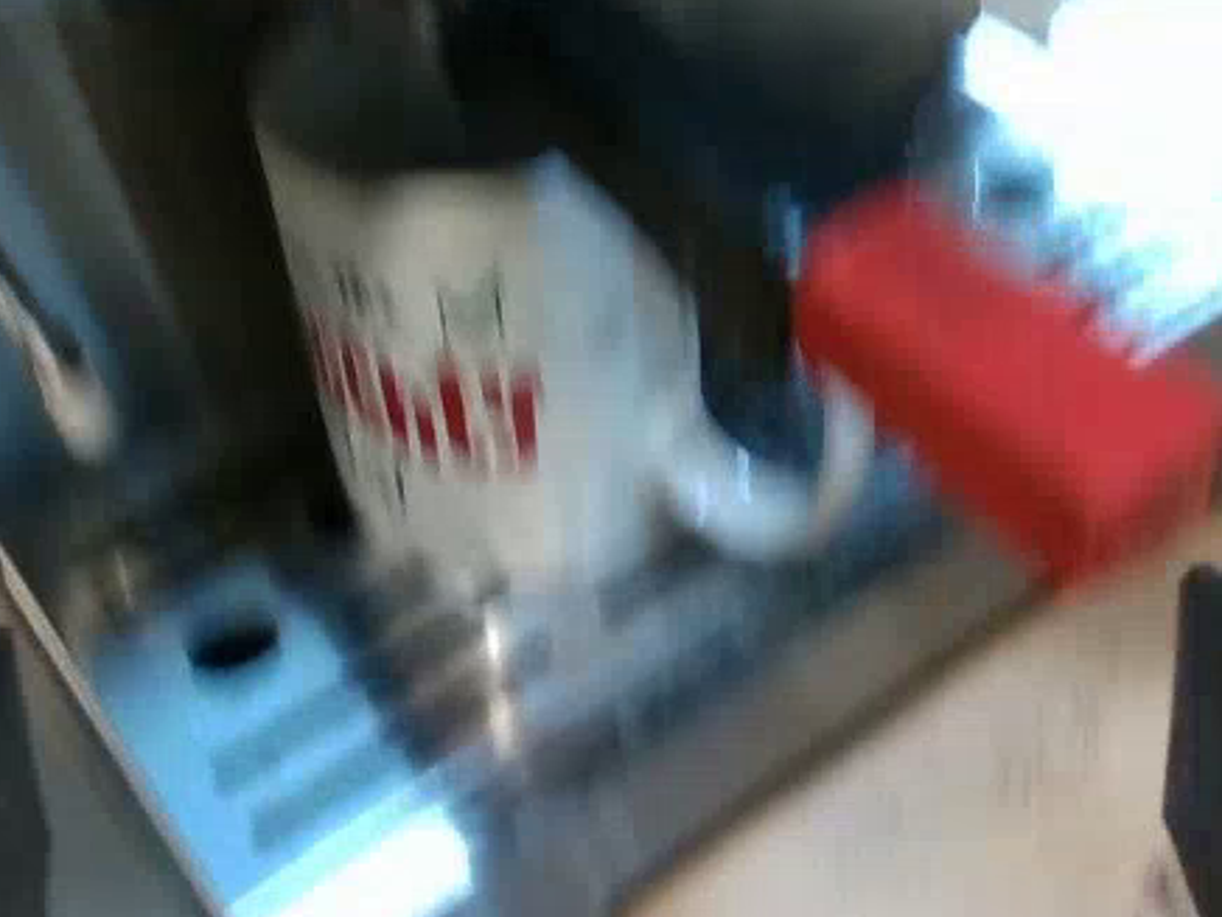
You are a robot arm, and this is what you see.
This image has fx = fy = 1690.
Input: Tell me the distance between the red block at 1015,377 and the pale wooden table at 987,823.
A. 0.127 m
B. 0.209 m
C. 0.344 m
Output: B
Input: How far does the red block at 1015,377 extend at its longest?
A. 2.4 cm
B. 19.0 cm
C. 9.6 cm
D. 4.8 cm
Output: D
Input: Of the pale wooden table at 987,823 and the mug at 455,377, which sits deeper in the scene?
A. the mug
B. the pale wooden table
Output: B
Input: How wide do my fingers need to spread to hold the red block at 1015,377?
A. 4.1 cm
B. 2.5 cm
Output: B
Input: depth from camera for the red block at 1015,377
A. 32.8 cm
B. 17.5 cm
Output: B
